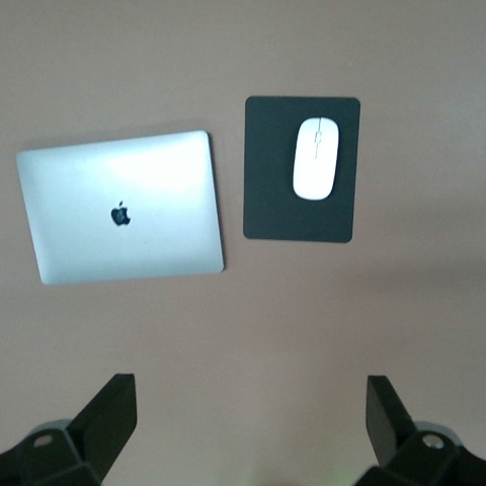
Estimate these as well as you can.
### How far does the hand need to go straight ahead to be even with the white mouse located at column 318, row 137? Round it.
40 centimeters

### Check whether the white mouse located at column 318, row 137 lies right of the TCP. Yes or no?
yes

